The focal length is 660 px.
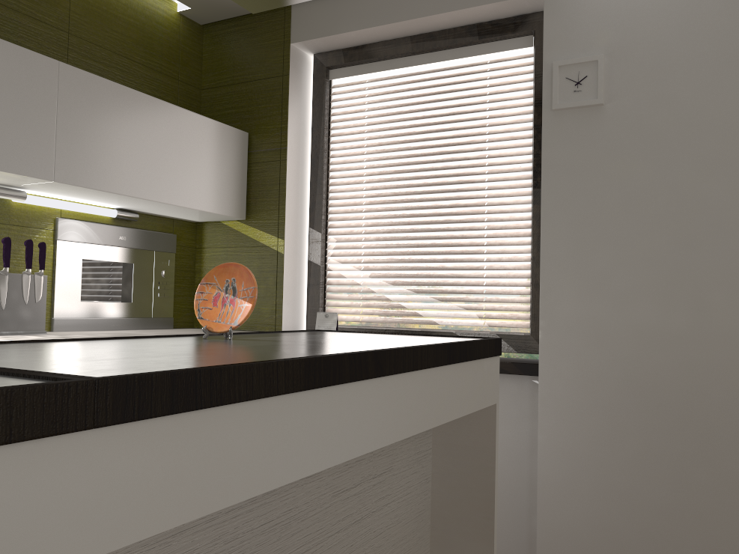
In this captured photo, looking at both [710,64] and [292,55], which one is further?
[292,55]

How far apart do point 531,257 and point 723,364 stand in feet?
2.77

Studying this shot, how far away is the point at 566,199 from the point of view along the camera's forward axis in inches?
96.3

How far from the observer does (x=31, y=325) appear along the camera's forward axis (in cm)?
246

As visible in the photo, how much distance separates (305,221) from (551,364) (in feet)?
4.80

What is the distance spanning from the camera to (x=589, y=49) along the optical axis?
243 centimetres

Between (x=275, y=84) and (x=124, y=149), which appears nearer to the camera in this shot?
(x=124, y=149)

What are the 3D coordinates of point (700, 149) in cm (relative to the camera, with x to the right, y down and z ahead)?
(112, -43, 224)

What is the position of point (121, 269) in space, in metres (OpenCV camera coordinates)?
(-1.12, -0.03, 3.00)

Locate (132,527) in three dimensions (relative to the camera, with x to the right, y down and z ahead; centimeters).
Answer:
(-27, 29, 77)

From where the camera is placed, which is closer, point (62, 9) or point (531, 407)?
point (531, 407)

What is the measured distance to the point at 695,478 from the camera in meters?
2.20

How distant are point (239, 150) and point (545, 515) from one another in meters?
2.12

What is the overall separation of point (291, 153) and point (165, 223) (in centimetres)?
70

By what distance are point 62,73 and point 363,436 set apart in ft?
6.11

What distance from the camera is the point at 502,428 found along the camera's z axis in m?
2.63

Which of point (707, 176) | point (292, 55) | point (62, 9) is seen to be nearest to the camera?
point (707, 176)

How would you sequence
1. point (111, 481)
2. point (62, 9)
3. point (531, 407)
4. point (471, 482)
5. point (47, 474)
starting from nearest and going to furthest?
point (47, 474)
point (111, 481)
point (471, 482)
point (531, 407)
point (62, 9)

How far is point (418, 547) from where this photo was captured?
6.50ft

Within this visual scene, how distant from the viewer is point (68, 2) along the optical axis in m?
2.78

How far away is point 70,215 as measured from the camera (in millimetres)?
2783

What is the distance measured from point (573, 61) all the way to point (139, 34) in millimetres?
1975

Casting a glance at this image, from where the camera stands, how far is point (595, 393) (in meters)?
2.36
